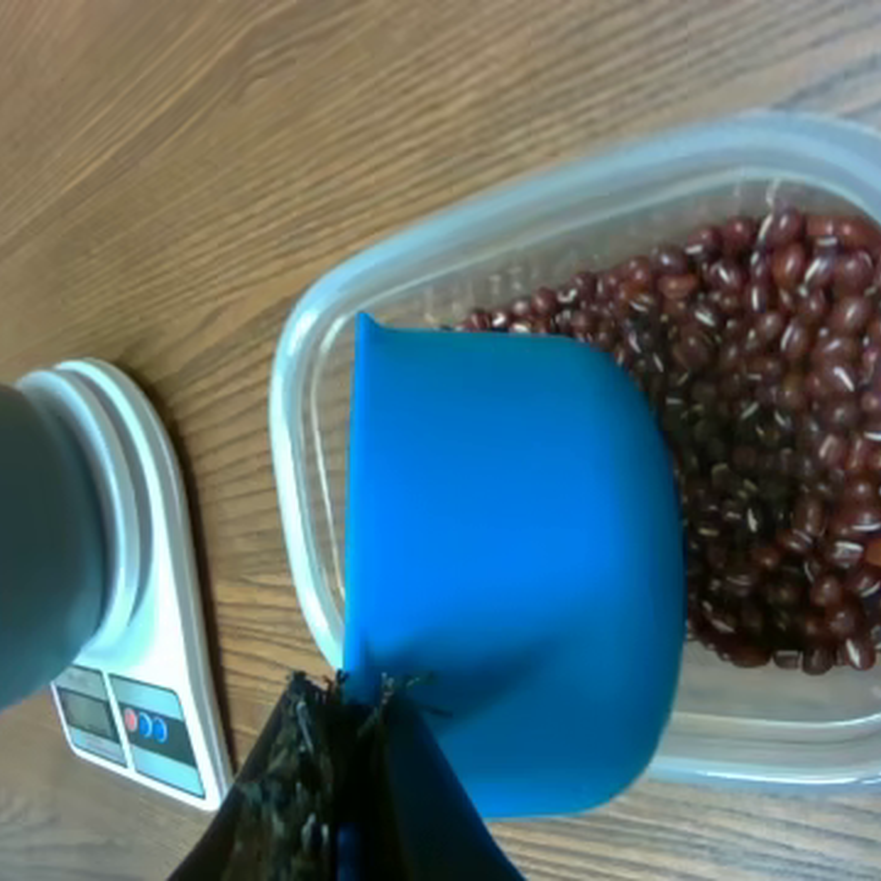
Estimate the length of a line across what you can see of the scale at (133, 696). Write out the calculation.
Physical size ≈ 22.0 cm
Edge pixels: (80, 362), (151, 789)
Size in the image = √((151 − 80)² + (789 − 362)²) = 433 px
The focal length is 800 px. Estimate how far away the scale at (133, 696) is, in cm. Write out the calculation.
Depth = focal length × physical size / size in the image = 800 × 22.0 / 433 = 40.6 cm
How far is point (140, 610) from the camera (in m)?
0.378
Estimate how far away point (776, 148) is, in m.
0.127
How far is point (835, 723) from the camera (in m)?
0.140
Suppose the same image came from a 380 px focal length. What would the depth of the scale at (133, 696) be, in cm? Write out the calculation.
Depth = focal length × physical size / size in the image = 380 × 22.0 / 433 = 19.3 cm
